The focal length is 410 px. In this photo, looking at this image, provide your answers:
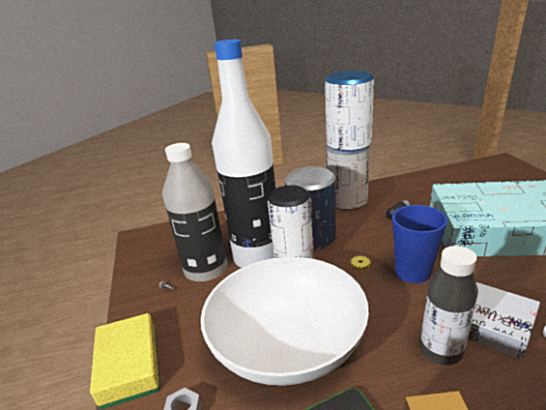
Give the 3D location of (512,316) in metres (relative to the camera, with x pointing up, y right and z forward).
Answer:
(-0.123, 0.263, 0.435)

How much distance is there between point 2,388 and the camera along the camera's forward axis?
1335mm

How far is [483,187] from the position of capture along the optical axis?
2.117 ft

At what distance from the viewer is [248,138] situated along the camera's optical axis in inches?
20.00

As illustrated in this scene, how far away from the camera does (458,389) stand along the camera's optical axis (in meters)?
0.394

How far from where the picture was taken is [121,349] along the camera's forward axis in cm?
44.7

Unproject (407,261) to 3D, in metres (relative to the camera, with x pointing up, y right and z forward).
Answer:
(-0.073, 0.174, 0.522)

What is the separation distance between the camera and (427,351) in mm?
427

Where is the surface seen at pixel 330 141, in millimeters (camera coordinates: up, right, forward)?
(101, 95, 672)

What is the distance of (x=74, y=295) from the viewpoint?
5.663 feet

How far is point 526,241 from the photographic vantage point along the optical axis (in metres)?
0.554

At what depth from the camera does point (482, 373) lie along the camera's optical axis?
0.407 meters
